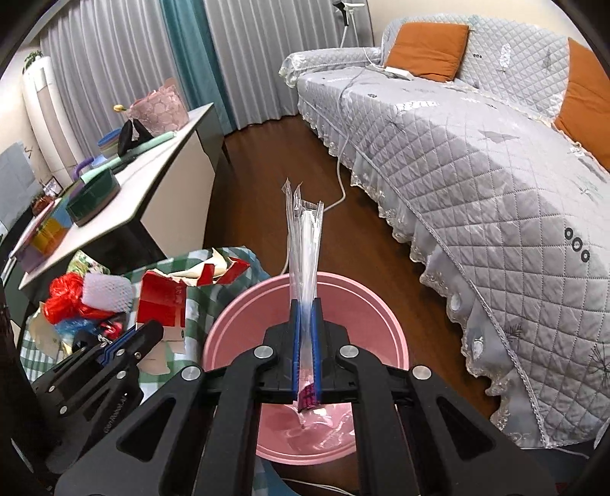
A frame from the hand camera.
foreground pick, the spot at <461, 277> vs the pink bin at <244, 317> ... pink bin at <244, 317>
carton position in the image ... <164, 301>
